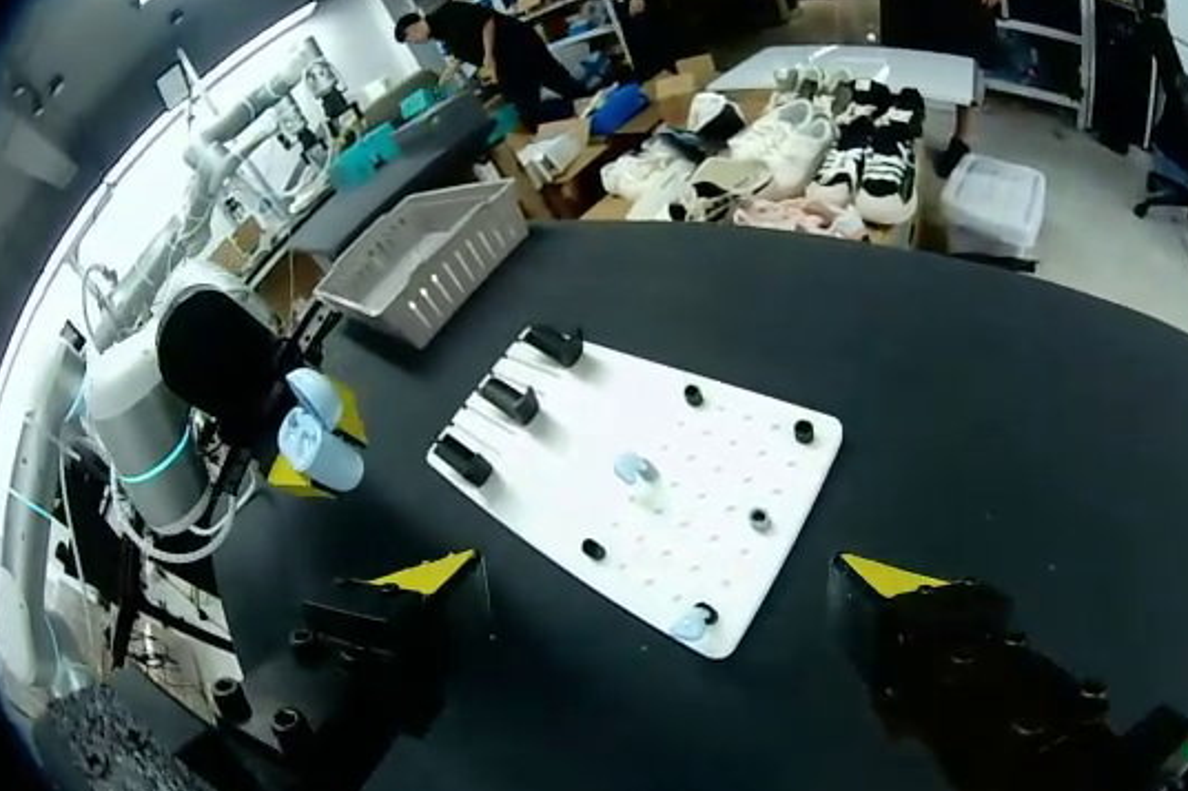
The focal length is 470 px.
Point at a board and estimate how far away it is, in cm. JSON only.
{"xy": [743, 446], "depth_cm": 28.5}
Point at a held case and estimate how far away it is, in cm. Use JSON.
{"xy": [322, 446], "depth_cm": 16.4}
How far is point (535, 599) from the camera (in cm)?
27.3
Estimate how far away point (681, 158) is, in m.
0.966
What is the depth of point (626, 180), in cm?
102.9
